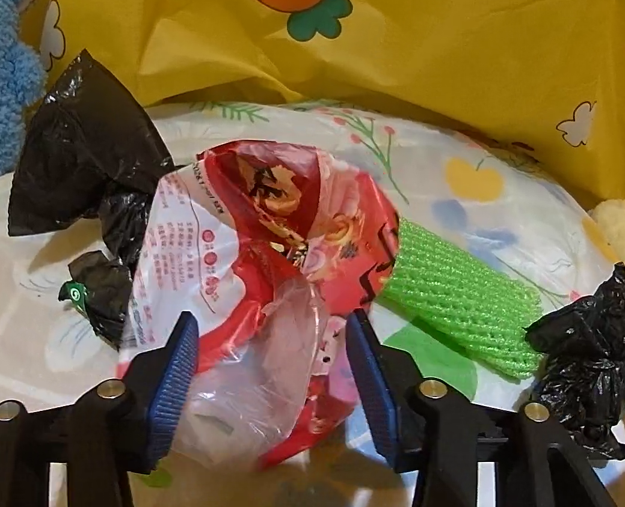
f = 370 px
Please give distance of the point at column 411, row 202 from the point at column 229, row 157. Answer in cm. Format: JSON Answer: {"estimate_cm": 18.8}
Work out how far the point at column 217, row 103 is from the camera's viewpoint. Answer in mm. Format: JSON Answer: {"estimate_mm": 303}
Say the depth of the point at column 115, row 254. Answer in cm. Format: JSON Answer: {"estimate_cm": 15.6}
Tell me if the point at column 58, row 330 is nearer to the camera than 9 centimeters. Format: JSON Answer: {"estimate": false}
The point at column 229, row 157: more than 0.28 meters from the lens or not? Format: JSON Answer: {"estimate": false}
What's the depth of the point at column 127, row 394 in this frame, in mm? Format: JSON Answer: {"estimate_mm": 71}
